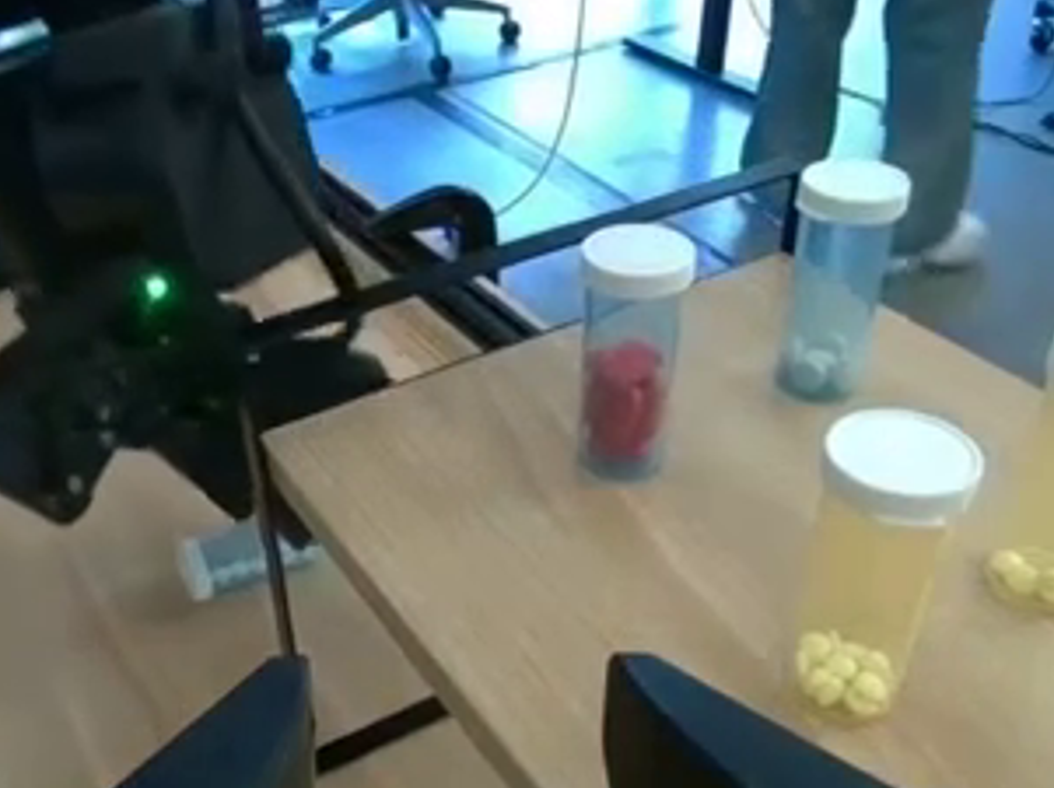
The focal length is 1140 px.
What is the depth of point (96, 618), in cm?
48.5
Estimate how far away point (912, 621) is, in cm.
21.7
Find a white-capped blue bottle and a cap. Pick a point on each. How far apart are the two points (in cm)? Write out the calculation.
White-capped blue bottle: pixel (856, 190), depth ≈ 28.3 cm
Cap: pixel (901, 464), depth ≈ 19.8 cm
Offset across the image ≈ 7.7 cm
Depth offset = 28.3 − 19.8 = 8.5 cm
Total distance = √(offset across the image² + depth offset²) = √(7.7² + 8.5²) = 11.5 cm
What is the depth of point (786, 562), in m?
0.272
